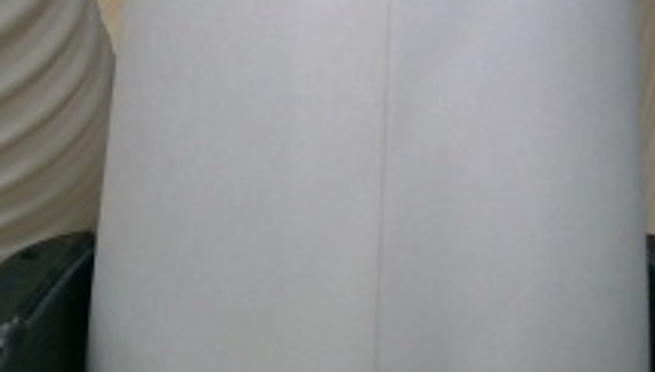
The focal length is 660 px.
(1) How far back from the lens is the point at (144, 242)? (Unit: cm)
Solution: ~6.8 centimeters
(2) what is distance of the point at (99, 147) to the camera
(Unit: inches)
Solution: ~6.9 inches
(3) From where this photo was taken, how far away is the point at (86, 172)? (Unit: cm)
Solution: ~17.3 centimeters
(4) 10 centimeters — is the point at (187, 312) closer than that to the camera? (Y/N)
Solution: Y
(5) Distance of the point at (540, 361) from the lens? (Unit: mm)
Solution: ~63 millimeters
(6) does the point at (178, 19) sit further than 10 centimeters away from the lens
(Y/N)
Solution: N
